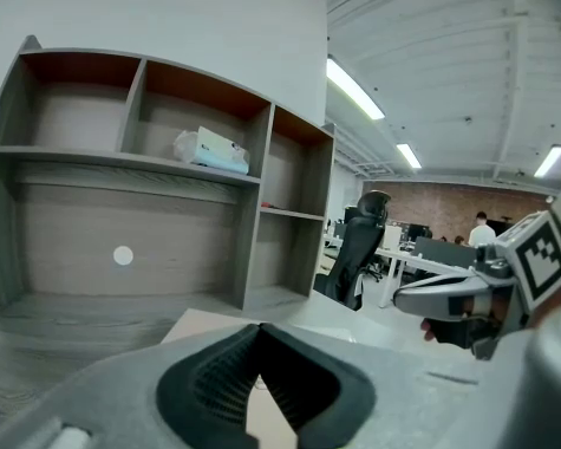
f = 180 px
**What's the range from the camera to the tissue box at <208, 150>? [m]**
~0.336 metres

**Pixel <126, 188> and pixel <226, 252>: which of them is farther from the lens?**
Pixel <226, 252>

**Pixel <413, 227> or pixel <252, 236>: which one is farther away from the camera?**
Pixel <413, 227>

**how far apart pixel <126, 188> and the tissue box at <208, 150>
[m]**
~0.223 metres

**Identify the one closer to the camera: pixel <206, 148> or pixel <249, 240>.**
Pixel <206, 148>

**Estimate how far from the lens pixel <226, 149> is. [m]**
~0.379 metres

